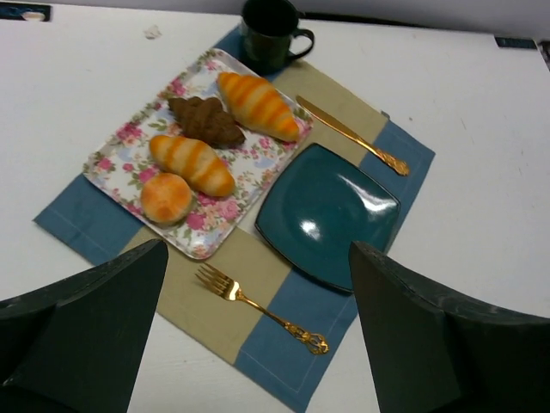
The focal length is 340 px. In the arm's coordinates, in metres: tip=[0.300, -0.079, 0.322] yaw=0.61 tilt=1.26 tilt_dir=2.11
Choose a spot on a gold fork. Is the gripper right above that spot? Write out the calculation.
Gold fork: pixel (258, 305)
Where the gripper would land: (213, 307)
Offset right in the image ≈ 0.058 m
Offset up in the image ≈ 0.003 m
Image right, in the arm's axes = (cos(yaw), sin(yaw)) = (cos(0.61), sin(0.61)) = (0.820, 0.573)
Image up, in the arm's axes = (-sin(yaw), cos(yaw)) = (-0.573, 0.820)
Move = offset right × image right + offset up × image up = 0.058 × (0.820, 0.573) + 0.003 × (-0.573, 0.820) = (0.046, 0.036) m
New position = tip + move = (0.300, -0.079) + (0.046, 0.036) = (0.346, -0.043) m
Length of the move = √(0.046² + 0.036²) = 0.058 m
Lined up (within 0.02 m)? 0.058 ≥ 0.02, so no
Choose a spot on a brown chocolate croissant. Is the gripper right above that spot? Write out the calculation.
Brown chocolate croissant: pixel (204, 120)
Where the gripper would land: (213, 307)
Offset right in the image ≈ -0.030 m
Offset up in the image ≈ 0.241 m
Image right, in the arm's axes = (cos(yaw), sin(yaw)) = (cos(0.61), sin(0.61)) = (0.820, 0.573)
Image up, in the arm's axes = (-sin(yaw), cos(yaw)) = (-0.573, 0.820)
Move = offset right × image right + offset up × image up = -0.030 × (0.820, 0.573) + 0.241 × (-0.573, 0.820) = (-0.163, 0.180) m
New position = tip + move = (0.300, -0.079) + (-0.163, 0.180) = (0.137, 0.101) m
Length of the move = √((-0.163)² + 0.180²) = 0.243 m
Lined up (within 0.02 m)? 0.243 ≥ 0.02, so no
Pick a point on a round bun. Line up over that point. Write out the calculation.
Round bun: pixel (167, 197)
Where the gripper would land: (213, 307)
Offset right in the image ≈ -0.069 m
Offset up in the image ≈ 0.130 m
Image right, in the arm's axes = (cos(yaw), sin(yaw)) = (cos(0.61), sin(0.61)) = (0.820, 0.573)
Image up, in the arm's axes = (-sin(yaw), cos(yaw)) = (-0.573, 0.820)
Move = offset right × image right + offset up × image up = -0.069 × (0.820, 0.573) + 0.130 × (-0.573, 0.820) = (-0.131, 0.067) m
New position = tip + move = (0.300, -0.079) + (-0.131, 0.067) = (0.169, -0.012) m
Length of the move = √((-0.131)² + 0.067²) = 0.147 m
Lined up before moving (within 0.02 m)? 0.147 ≥ 0.02, so no
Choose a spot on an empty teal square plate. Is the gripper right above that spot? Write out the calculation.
Empty teal square plate: pixel (326, 213)
Where the gripper would land: (213, 307)
Offset right in the image ≈ 0.155 m
Offset up in the image ≈ 0.134 m
Image right, in the arm's axes = (cos(yaw), sin(yaw)) = (cos(0.61), sin(0.61)) = (0.820, 0.573)
Image up, in the arm's axes = (-sin(yaw), cos(yaw)) = (-0.573, 0.820)
Move = offset right × image right + offset up × image up = 0.155 × (0.820, 0.573) + 0.134 × (-0.573, 0.820) = (0.050, 0.199) m
New position = tip + move = (0.300, -0.079) + (0.050, 0.199) = (0.350, 0.120) m
Length of the move = √(0.050² + 0.199²) = 0.205 m
Lined up (within 0.02 m)? 0.205 ≥ 0.02, so no
